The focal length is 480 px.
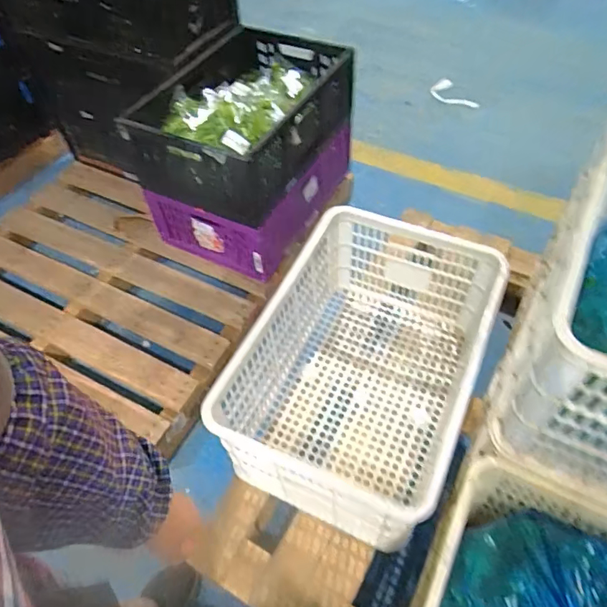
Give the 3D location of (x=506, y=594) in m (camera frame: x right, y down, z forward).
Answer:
(0.299, 0.428, 0.706)

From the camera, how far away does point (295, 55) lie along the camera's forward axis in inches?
57.82

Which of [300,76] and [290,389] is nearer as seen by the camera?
[290,389]

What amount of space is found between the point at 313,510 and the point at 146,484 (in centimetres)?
61.2

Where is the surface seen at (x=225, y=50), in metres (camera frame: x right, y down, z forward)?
(-0.231, -0.752, 1.427)

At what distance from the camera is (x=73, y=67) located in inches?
59.01

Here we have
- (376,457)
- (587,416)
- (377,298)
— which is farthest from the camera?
(377,298)

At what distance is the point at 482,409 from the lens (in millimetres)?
1133

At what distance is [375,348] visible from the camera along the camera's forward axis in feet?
4.099

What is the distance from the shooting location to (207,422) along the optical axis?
2.758 ft

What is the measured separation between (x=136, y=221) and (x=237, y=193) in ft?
1.557

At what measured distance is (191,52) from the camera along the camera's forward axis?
1.390m

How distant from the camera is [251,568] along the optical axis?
3.174ft

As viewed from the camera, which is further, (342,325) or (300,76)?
(300,76)

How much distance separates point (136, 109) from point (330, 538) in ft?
3.836

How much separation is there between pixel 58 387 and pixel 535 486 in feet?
2.375

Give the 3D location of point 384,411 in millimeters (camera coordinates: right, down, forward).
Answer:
(195, 260, 1152)

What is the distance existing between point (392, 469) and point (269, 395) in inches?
12.75

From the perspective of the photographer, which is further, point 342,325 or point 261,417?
point 342,325

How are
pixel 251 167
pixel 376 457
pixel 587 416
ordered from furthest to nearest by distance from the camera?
1. pixel 251 167
2. pixel 376 457
3. pixel 587 416

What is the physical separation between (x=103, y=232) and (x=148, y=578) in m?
1.037

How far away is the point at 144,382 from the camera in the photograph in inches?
47.92

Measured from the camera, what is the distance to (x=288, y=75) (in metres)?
1.447
